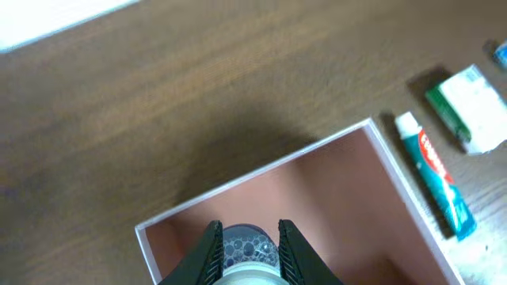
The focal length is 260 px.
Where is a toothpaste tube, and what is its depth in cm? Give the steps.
Pixel: (432, 169)
Endpoints: (401, 115), (468, 234)
Size in pixels = √((468 - 401)² + (234 - 115)²) = 137 px
Physical size ≈ 14.4 cm
Distance = focal length × physical size / size in pixels = 260 × 14.4 / 137 = 27.3 cm
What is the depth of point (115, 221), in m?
0.262
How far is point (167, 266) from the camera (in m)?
0.197
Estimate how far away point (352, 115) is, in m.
0.299
